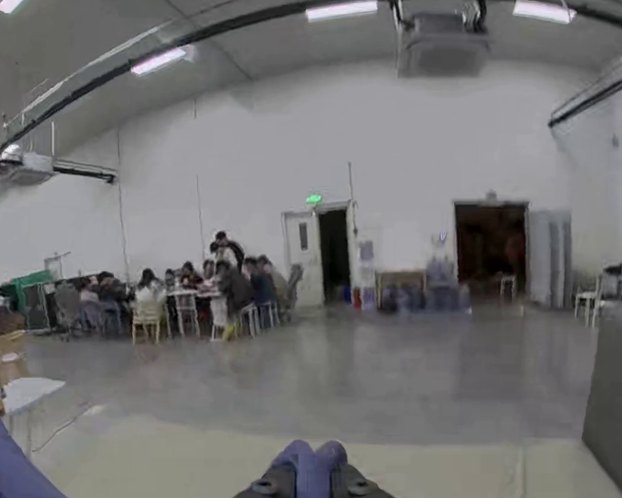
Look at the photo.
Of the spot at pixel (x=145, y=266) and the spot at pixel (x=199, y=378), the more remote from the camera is the spot at pixel (x=145, y=266).
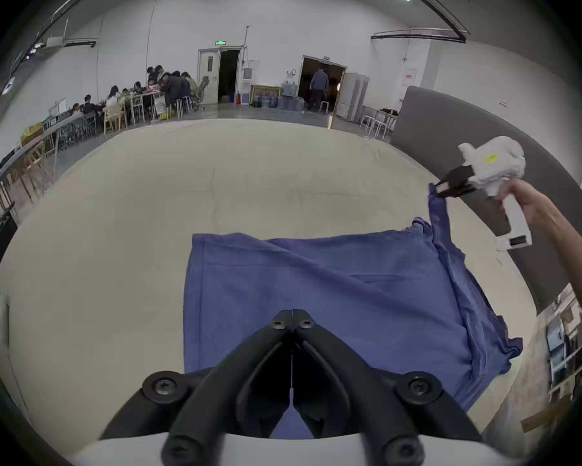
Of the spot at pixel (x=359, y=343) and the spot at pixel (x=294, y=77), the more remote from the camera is the spot at pixel (x=294, y=77).
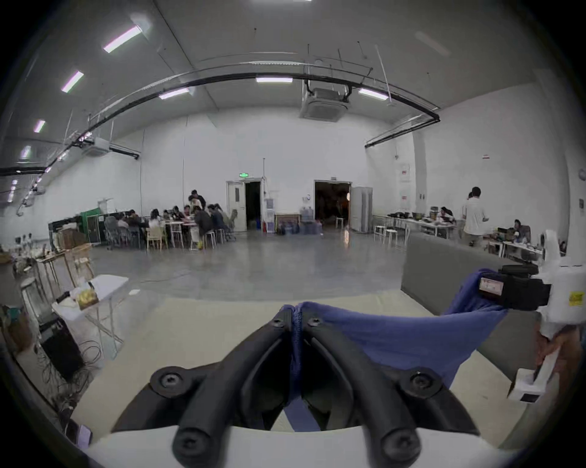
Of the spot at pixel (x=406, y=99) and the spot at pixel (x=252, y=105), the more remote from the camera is the spot at pixel (x=252, y=105).
